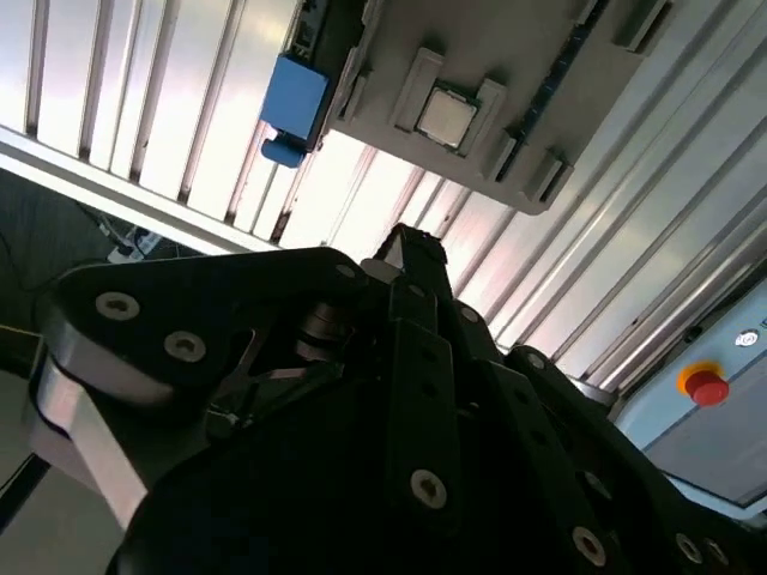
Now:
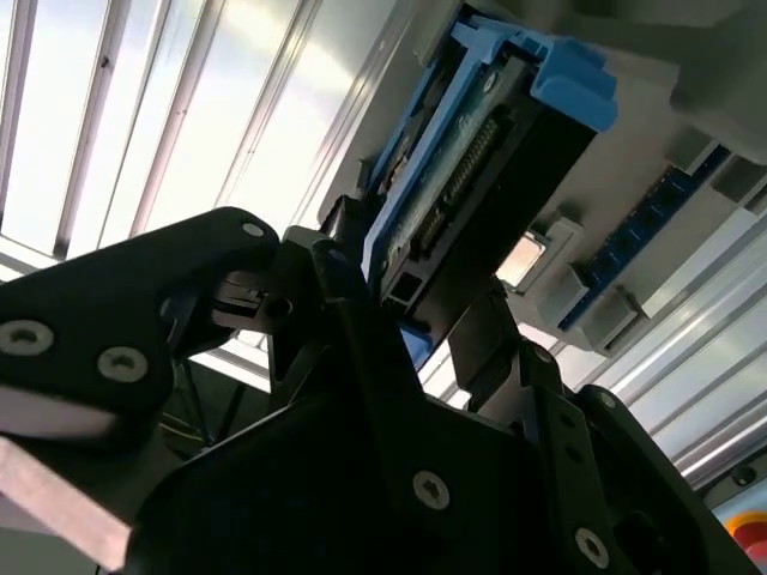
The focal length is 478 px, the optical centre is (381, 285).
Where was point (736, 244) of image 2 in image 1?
[648, 101]
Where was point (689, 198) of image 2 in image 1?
[583, 44]
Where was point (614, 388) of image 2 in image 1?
[564, 255]
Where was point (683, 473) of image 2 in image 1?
[642, 344]
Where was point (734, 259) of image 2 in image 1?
[649, 116]
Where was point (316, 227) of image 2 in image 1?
hidden
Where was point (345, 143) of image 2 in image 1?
hidden
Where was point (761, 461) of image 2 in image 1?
[707, 320]
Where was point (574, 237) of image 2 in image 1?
[499, 97]
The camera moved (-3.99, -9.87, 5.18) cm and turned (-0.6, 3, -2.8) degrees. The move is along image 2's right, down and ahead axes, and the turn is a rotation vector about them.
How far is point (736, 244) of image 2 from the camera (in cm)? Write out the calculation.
Match in image 1: (648, 101)
Lens distortion: small
Corrected for the turn = (648, 101) rotated by (0.6, -3, 2.8) degrees = (625, 113)
Parallax in y = 113 − 244 = -131 px
Pixels from centre = 113 − 285 = -172 px
Depth = (focal length × move down − pixels from centre × move ahead) ÷ parallax = (478 × (-9.87) − (-172) × 5.18) ÷ (-131) = (-4717.86 − (-890.96)) ÷ (-131) = -3826.9 ÷ (-131) = 29.2 cm
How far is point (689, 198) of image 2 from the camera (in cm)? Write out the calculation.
Match in image 1: (583, 44)
Lens distortion: small
Corrected for the turn = (583, 44) rotated by (0.6, -3, 2.8) degrees = (566, 52)
Parallax in y = 52 − 198 = -146 px
Pixels from centre = 52 − 285 = -233 px
Depth = (focal length × move down − pixels from centre × move ahead) ÷ parallax = (478 × (-9.87) − (-233) × 5.18) ÷ (-146) = (-4717.86 − (-1206.94)) ÷ (-146) = -3510.92 ÷ (-146) = 24.0 cm
